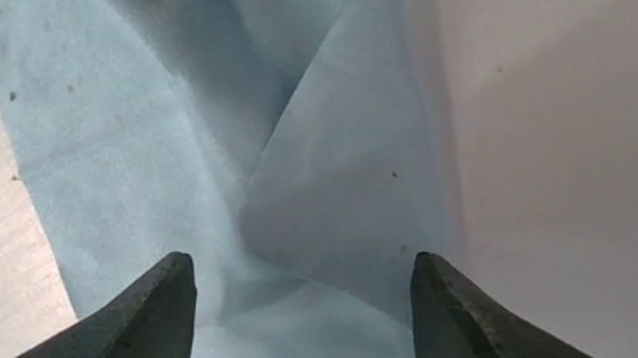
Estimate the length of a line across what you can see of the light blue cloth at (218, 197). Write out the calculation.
Actual size ≈ 9.3 cm
Endpoints: (57, 255), (429, 122)
Apparent size = √((429 - 57)² + (255 - 122)²) = 395 px
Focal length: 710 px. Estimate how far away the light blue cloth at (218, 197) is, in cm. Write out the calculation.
Distance = focal length · actual size / apparent size = 710 · 9.3 / 395 = 16.7 cm
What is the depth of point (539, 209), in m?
0.15
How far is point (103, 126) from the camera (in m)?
0.17
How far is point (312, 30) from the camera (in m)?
0.16
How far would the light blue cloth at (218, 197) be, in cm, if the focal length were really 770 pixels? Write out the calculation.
Distance = focal length · actual size / apparent size = 770 · 9.3 / 395 = 18.1 cm
